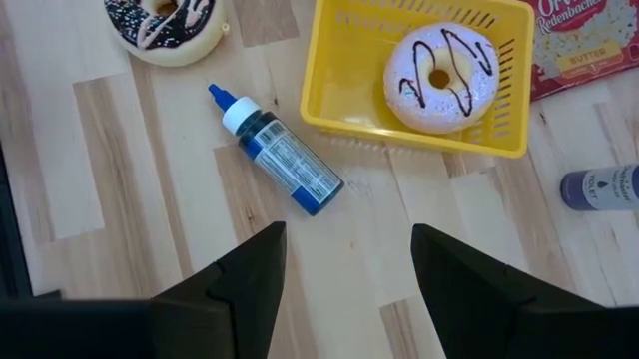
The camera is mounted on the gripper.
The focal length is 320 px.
In Hebrew reading order, which of the blue bottle located at (277, 150) or the white doughnut would be read last? The blue bottle
If a marble started at the white doughnut and rolled straight toward the right edge of the photo, would it cross the photo's centre line? No
With y measured upward from the image's bottom edge, which of the blue bottle located at (277, 150) or the white doughnut comes first when sorting by y ascending? The blue bottle
If you scatter-plot the objects' pixel coordinates on matplotlib's default y-up axes without inverting them, which of the blue bottle located at (277, 150) or the white doughnut is plotted higher? The blue bottle
